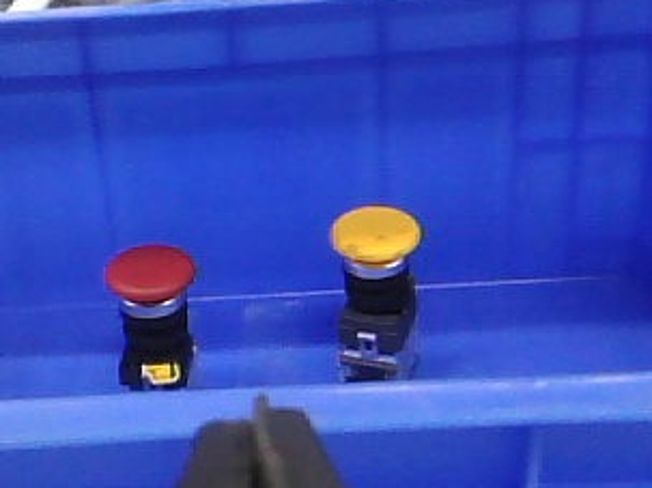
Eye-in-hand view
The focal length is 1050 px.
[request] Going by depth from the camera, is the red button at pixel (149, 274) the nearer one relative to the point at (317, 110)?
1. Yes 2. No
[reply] 1.
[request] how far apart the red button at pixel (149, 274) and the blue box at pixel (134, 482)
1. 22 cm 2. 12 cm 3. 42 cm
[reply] 1.
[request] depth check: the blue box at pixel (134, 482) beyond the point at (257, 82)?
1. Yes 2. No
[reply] 2.
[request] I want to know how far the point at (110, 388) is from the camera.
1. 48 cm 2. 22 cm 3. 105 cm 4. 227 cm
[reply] 1.
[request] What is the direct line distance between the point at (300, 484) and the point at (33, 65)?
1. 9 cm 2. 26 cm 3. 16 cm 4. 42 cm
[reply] 4.
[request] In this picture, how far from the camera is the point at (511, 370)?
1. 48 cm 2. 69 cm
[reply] 1.
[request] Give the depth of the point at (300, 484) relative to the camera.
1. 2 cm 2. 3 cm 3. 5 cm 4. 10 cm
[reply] 4.
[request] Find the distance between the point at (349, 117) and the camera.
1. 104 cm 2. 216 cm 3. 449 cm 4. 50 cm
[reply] 4.
